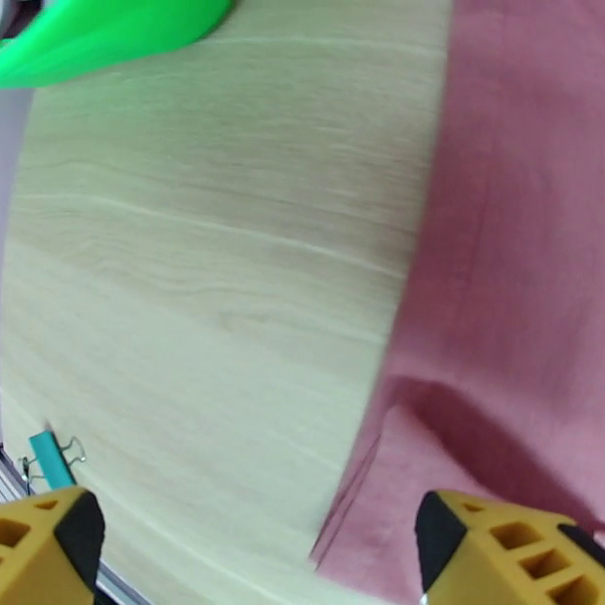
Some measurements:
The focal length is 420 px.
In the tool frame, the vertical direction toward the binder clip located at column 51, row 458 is down.
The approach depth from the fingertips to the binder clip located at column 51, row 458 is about 5.3 in.
